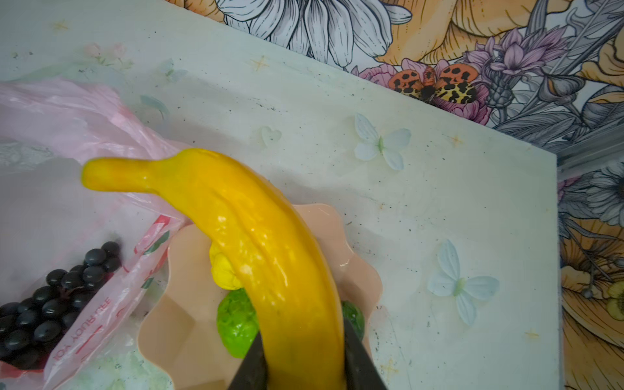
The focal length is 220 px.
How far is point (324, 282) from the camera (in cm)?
7.0
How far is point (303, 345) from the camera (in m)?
0.066
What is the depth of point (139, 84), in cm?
35.2
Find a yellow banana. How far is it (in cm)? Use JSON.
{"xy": [236, 216], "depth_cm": 7.0}
